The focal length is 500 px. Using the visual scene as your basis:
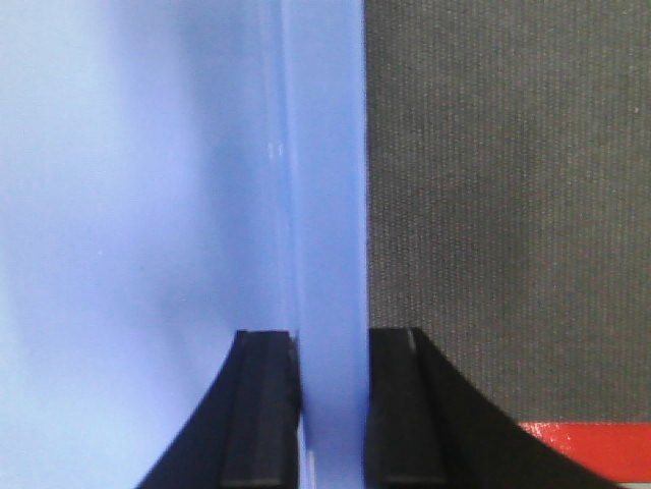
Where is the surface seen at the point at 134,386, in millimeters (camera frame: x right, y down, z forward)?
(-61, 51, 162)

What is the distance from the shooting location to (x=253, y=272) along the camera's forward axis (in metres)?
0.15

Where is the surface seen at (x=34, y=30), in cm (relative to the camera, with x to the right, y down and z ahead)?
(-8.0, -5.5, 14.0)

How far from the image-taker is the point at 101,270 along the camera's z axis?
158 mm

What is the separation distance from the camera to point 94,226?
15.6 centimetres

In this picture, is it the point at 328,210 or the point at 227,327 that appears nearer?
the point at 328,210

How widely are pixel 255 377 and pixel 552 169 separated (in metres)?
0.16

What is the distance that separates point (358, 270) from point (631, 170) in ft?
0.52

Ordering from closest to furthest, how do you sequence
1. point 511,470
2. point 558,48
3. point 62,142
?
1. point 511,470
2. point 62,142
3. point 558,48

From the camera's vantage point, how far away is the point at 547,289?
0.21 m

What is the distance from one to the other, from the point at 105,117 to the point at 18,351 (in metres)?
0.07

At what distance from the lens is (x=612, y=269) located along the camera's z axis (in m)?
0.20

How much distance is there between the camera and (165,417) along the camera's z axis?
0.16 metres

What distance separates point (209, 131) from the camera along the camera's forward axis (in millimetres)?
148

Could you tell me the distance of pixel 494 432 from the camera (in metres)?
0.07

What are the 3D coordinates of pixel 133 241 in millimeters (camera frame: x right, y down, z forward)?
(-59, 4, 157)

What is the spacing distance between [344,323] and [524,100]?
0.14m

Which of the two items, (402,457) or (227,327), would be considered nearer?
(402,457)

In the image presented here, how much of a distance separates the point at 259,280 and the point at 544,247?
12.1 centimetres

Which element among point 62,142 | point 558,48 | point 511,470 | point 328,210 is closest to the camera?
point 511,470

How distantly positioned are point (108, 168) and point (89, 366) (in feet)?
0.20

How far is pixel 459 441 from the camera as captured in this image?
0.07 metres

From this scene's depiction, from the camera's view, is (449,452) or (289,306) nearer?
(449,452)
